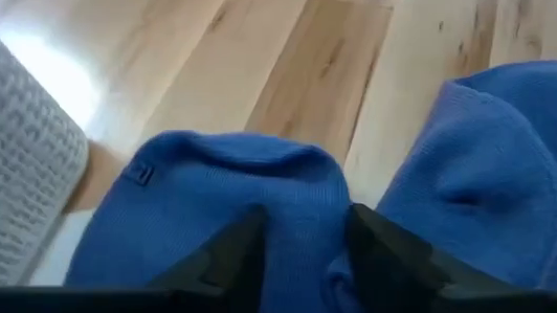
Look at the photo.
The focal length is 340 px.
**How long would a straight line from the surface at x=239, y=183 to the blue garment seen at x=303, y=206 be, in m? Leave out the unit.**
0.021

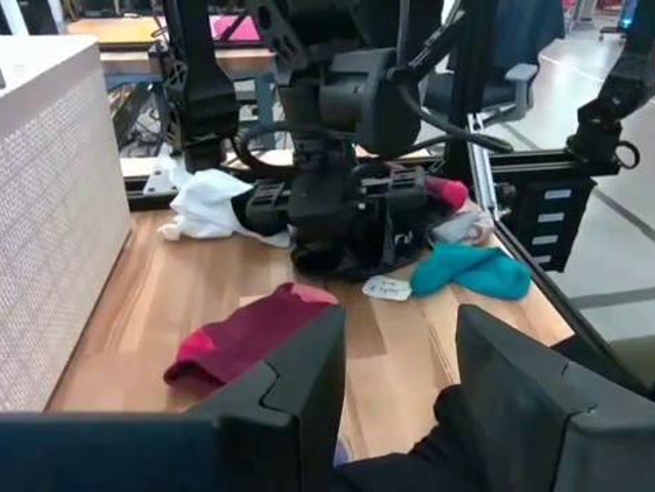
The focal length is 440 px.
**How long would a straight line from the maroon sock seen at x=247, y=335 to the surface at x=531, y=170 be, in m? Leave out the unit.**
0.514

